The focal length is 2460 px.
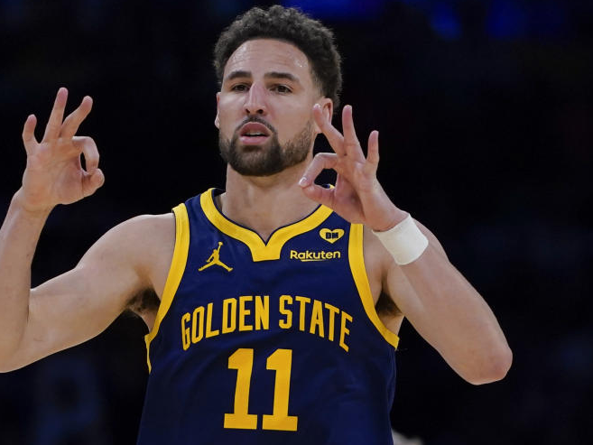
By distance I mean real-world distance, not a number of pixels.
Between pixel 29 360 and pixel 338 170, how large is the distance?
4.10 ft

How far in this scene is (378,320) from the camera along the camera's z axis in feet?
25.5

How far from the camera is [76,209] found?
64.3 feet

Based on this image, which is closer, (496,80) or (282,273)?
(282,273)

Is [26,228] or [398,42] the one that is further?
[398,42]

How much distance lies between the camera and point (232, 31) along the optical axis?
8770mm

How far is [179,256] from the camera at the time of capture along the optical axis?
806 centimetres

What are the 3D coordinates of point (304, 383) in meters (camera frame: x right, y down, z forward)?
(0.02, 0.49, 7.50)

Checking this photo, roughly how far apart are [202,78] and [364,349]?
473 inches

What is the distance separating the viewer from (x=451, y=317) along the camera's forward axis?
710 cm

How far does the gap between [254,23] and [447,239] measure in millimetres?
10918

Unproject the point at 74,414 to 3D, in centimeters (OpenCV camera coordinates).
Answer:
(-157, 136, 1745)

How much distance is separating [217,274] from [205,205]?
0.63 m

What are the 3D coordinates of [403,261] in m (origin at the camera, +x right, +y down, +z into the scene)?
(0.31, 0.11, 7.15)

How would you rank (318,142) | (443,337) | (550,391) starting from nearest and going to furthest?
(443,337)
(318,142)
(550,391)

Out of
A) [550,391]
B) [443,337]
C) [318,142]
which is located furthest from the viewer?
[550,391]

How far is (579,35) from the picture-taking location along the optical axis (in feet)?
72.7

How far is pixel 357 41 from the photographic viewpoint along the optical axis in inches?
810

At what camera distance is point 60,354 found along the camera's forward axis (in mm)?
17732

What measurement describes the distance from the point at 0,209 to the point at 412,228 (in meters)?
12.8

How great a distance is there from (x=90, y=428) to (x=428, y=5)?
599 centimetres

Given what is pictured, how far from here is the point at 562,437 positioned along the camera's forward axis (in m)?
17.9

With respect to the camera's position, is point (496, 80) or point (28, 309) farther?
point (496, 80)
